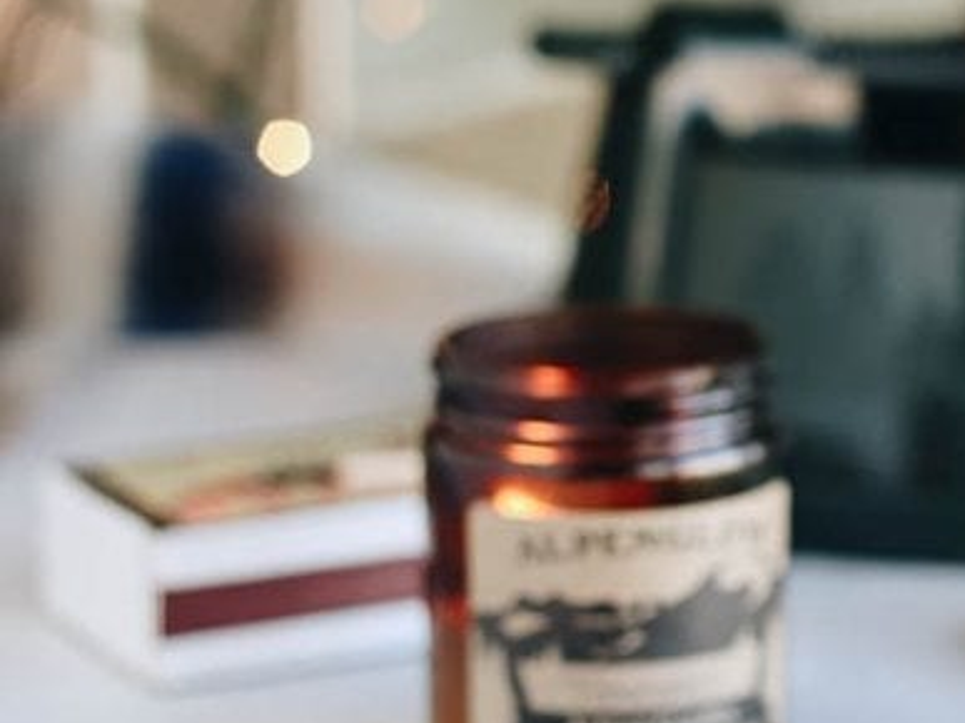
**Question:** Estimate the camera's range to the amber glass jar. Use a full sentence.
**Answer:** The distance between the camera and the amber glass jar comes out to 882 mm.

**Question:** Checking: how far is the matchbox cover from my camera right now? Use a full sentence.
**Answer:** The z-distance from the camera to the matchbox cover is 994 mm.

